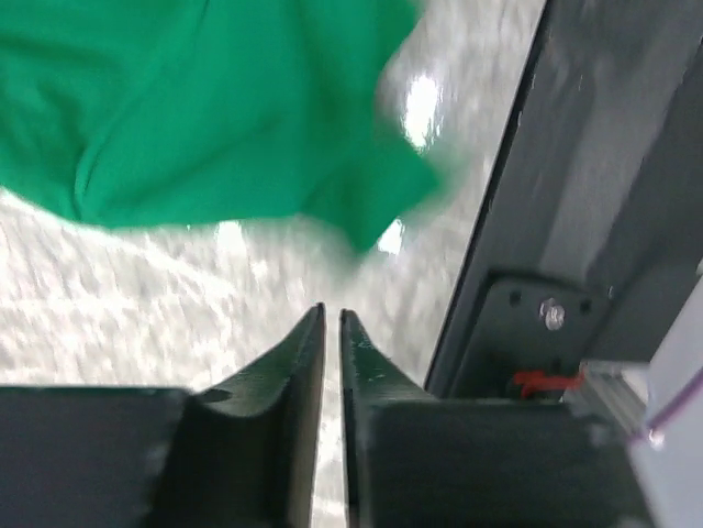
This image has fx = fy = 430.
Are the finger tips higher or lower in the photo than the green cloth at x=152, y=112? lower
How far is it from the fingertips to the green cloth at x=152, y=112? 0.117 m
